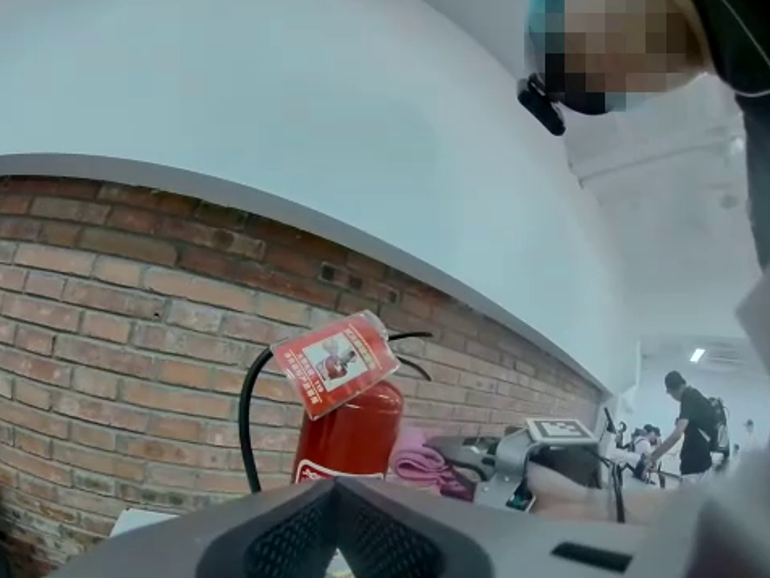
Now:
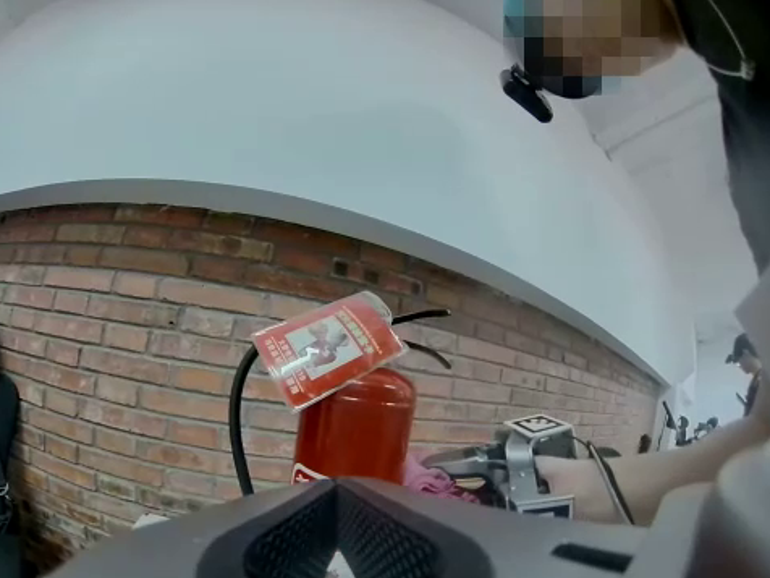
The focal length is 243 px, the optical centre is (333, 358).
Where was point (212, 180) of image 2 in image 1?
[217, 175]
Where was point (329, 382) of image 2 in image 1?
[341, 394]
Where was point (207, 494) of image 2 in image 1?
[190, 487]
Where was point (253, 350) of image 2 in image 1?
[265, 357]
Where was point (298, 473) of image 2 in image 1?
[301, 472]
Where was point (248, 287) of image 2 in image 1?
[237, 284]
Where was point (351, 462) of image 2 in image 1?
[348, 461]
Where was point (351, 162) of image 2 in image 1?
[353, 176]
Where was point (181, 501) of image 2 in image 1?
[164, 494]
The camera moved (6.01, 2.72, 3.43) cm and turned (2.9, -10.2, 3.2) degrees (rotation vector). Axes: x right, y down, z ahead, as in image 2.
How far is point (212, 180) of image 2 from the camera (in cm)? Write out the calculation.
Match in image 1: (217, 175)
Lens distortion: too large to triangulate
Estimated depth: about 34.0 cm
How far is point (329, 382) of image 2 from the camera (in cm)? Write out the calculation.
Match in image 1: (341, 394)
Lens distortion: small
Without the rotation = (341, 394) rotated by (-2.9, 10.2, -3.2) degrees = (388, 406)
Shift in x = 388 - 329 = 59 px
Pixels from centre = 388 - 333 = 55 px
Depth = (focal length * move right - pixels from centre * move ahead) / shift = (243 * 6.01 - 55 * 3.43) / 59 = (1460.43 - 188.65) / 59 = 1271.78 / 59 = 21.6 cm
